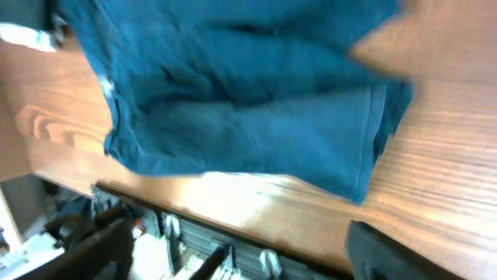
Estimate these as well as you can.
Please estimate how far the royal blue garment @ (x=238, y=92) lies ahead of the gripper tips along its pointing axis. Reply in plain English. The approach depth from the fingertips to the royal blue garment is about 266 mm.
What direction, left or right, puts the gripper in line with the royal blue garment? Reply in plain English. Horizontally, the royal blue garment is offset from the gripper to the left.
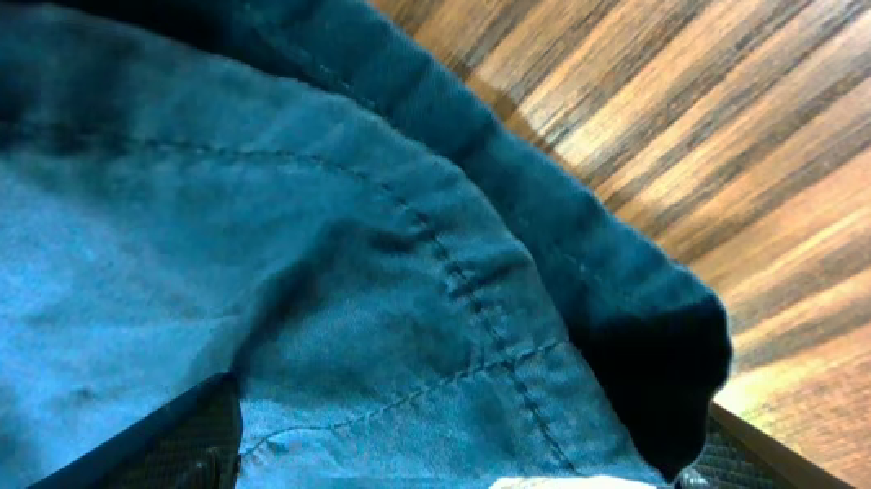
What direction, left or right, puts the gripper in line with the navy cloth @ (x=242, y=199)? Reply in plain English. Horizontally, the navy cloth is offset from the gripper to the left.
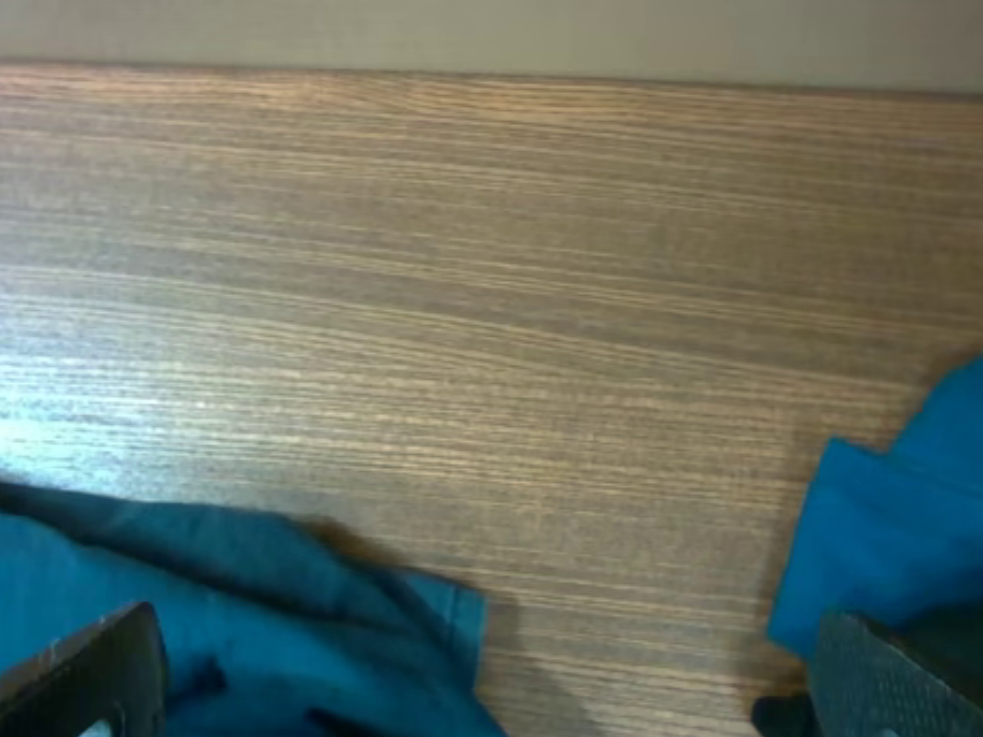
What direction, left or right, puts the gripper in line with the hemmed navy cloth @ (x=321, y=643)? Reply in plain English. Horizontally, the hemmed navy cloth @ (x=321, y=643) is offset from the gripper to the left.
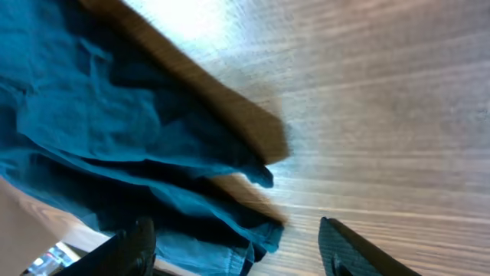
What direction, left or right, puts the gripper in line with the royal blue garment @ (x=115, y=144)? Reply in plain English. Horizontally, the royal blue garment is offset from the gripper to the left.
